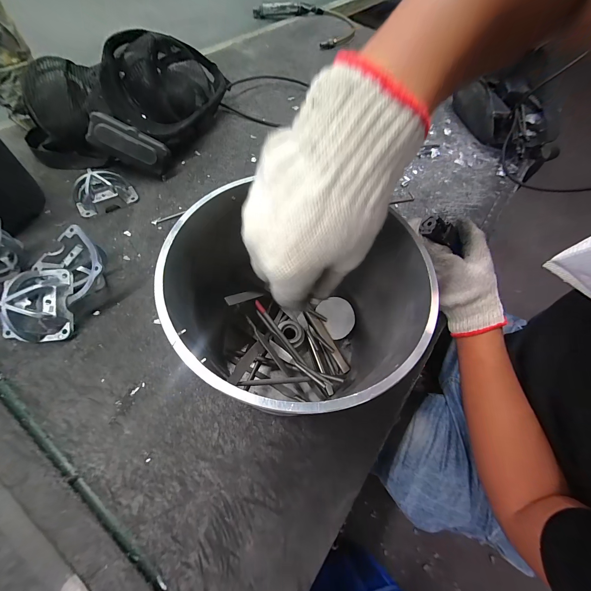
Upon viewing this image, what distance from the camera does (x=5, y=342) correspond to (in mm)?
298

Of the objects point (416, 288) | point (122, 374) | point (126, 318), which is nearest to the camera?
point (416, 288)

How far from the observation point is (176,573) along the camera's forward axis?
0.220m

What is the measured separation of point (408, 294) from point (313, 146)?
12.8cm

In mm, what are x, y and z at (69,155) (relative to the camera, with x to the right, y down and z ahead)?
(-380, -237, 436)

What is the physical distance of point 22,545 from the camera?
226mm

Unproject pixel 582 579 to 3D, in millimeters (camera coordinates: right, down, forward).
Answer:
(233, 230, 210)

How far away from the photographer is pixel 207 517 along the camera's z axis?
0.241m

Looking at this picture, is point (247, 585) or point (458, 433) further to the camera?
point (458, 433)

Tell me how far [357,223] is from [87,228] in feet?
1.382

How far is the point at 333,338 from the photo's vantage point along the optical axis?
0.999 ft

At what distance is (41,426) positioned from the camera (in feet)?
0.867

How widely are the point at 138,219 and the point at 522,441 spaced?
1.918 feet

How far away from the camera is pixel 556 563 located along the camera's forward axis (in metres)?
0.222

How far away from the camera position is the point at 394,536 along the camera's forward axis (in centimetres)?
86.8

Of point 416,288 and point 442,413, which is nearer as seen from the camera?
point 416,288

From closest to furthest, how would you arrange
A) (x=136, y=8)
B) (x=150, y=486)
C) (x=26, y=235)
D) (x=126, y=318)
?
(x=150, y=486), (x=126, y=318), (x=26, y=235), (x=136, y=8)

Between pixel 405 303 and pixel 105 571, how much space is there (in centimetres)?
34.0

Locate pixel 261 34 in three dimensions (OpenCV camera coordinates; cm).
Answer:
(-10.2, -77.3, 76.7)

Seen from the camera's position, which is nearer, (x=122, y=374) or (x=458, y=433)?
(x=122, y=374)

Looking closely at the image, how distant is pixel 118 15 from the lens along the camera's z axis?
85.5 centimetres

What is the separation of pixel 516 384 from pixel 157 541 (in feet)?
1.356

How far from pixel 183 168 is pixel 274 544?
1.770ft
